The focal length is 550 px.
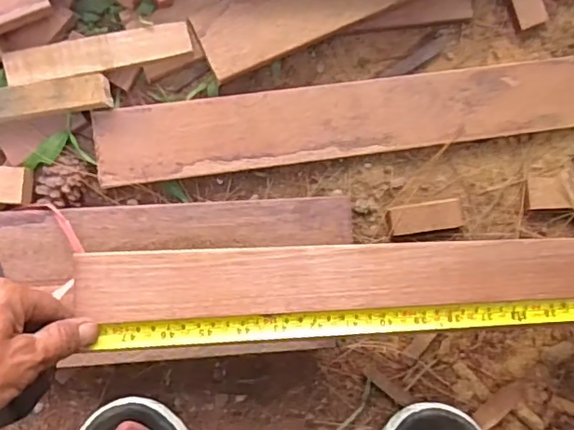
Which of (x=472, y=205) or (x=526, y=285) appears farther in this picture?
(x=472, y=205)

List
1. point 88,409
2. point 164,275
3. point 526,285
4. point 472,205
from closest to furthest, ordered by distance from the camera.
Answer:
point 164,275 → point 526,285 → point 88,409 → point 472,205

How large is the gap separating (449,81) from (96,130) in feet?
1.018

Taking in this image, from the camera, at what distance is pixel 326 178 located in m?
0.494

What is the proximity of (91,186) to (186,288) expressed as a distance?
0.510 feet

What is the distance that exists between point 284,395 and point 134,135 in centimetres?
25.9

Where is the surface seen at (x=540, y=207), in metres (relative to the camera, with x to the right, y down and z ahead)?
(0.226, -0.007, 0.501)

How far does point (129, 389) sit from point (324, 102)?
0.296 m

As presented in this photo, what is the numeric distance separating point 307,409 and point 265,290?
6.14 inches

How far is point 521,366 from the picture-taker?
0.491m

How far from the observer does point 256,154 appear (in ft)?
1.540

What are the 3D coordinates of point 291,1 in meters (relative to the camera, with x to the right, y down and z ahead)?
(0.003, -0.183, 0.473)

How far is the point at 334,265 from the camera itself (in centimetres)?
39.2

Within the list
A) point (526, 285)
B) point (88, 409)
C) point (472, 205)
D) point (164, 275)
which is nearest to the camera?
point (164, 275)

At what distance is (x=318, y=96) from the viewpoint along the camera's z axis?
0.479 m

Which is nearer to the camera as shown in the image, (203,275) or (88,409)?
(203,275)

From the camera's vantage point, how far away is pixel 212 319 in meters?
0.374

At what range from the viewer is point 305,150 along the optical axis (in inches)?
18.76

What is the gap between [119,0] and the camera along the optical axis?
0.463 meters

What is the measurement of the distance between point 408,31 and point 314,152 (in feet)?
0.495

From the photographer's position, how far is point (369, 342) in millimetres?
486

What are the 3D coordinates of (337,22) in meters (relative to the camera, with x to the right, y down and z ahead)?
(0.043, -0.162, 0.467)
